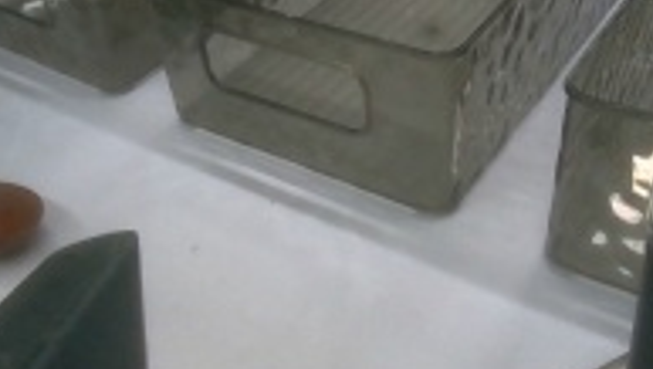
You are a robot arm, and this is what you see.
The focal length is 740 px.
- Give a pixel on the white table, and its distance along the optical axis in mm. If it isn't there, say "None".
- (x=312, y=309), 271mm
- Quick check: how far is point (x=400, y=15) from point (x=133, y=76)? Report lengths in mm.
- 152mm or so.
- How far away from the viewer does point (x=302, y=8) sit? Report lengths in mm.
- Its depth is about 429mm.
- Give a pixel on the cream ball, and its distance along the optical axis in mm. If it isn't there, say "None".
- None
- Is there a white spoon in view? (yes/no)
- no
